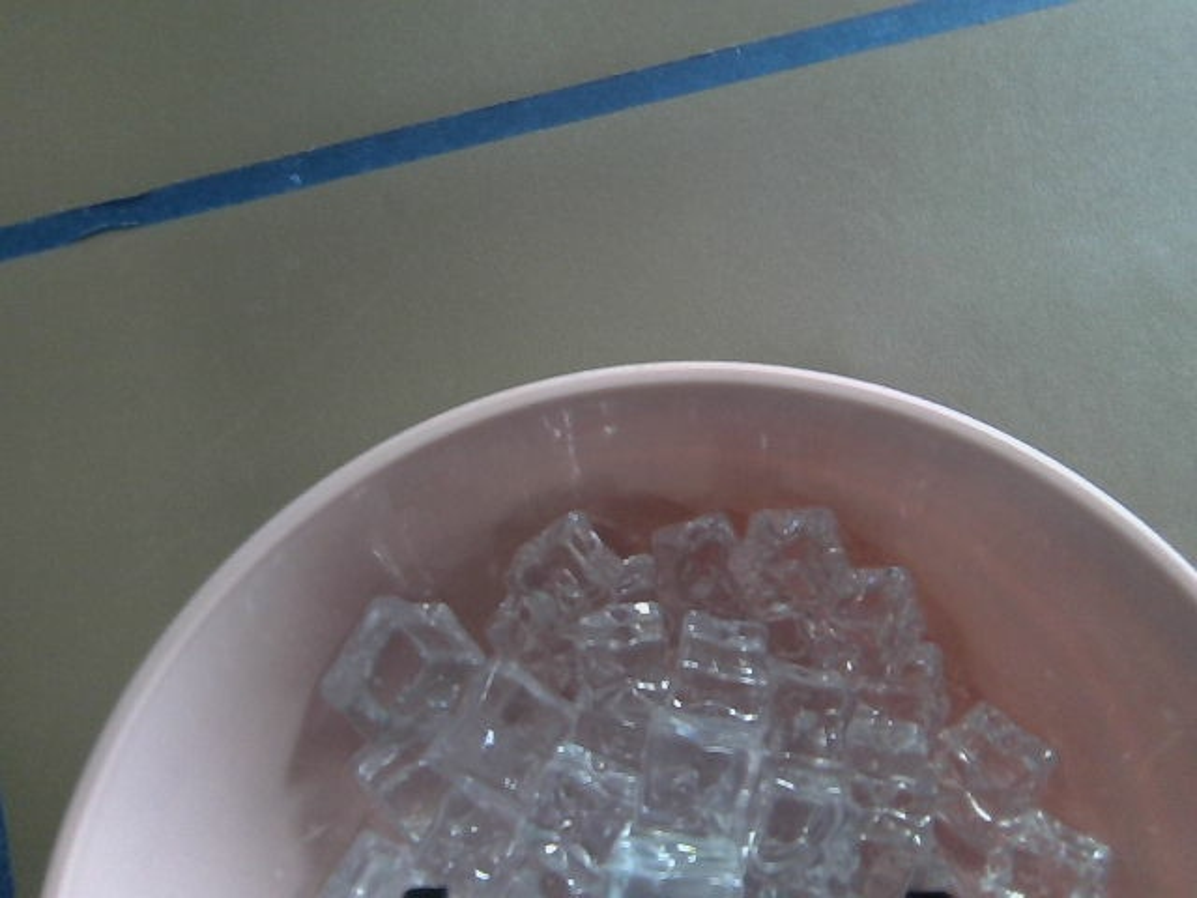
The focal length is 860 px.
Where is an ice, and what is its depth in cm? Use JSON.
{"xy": [401, 672], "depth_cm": 18.8}
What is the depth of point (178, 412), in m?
0.240
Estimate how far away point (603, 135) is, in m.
0.243
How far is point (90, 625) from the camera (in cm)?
23.6
